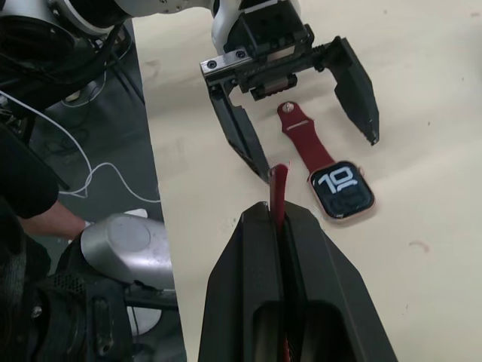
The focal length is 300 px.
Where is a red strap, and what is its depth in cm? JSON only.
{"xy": [315, 156], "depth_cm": 22.0}
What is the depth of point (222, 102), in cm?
19.0
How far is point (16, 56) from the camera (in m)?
0.258
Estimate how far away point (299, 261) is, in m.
0.065
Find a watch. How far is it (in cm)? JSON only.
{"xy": [339, 185], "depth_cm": 19.6}
